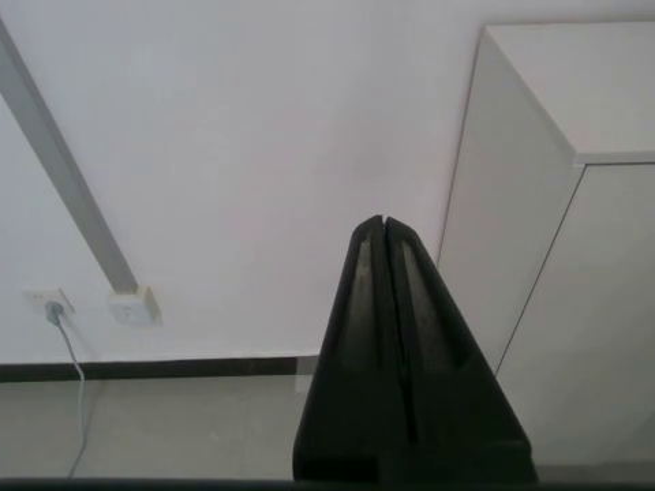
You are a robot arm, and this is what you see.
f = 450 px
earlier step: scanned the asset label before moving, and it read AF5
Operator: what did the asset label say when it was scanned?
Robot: it read AF5
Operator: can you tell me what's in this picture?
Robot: a black gripper with its fingers closed points toward a white wall, with a white cabinet on the right and a cord plugged into an outlet on the left above a pale floor.
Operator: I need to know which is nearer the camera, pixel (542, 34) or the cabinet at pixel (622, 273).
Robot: the cabinet at pixel (622, 273)
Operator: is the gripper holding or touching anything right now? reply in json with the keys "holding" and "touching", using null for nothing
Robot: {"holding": null, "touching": null}
